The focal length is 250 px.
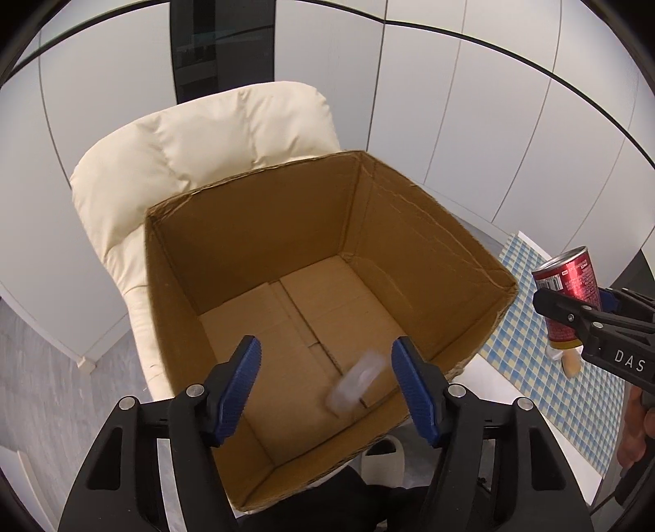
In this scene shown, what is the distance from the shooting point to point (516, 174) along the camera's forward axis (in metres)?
0.894

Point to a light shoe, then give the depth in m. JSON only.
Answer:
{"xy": [385, 454], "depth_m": 0.581}

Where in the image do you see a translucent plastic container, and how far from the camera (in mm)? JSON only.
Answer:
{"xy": [358, 385], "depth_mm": 324}

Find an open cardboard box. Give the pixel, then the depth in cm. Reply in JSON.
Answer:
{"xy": [266, 229], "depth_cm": 32.9}

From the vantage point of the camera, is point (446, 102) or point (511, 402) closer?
point (511, 402)

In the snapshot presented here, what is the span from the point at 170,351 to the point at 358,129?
56.96 inches

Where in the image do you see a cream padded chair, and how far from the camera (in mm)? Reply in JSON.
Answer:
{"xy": [184, 143], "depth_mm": 322}

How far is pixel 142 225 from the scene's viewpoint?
0.986 ft

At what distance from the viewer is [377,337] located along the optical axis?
0.381 m

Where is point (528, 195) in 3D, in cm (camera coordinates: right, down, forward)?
(102.4, -41.3, 90.5)

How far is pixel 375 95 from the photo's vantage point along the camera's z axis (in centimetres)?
112.7

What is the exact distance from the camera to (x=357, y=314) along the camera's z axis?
0.402 m

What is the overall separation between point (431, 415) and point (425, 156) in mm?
1443

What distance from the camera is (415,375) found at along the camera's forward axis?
0.084 m

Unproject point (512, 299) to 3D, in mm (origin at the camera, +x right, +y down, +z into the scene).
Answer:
(171, 20, 182)

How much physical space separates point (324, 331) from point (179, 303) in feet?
0.697

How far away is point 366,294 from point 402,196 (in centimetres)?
18.8

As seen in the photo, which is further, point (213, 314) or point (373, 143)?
point (373, 143)

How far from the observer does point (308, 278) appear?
43.4 centimetres

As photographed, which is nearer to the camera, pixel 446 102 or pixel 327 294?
pixel 327 294

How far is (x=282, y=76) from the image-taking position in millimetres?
685
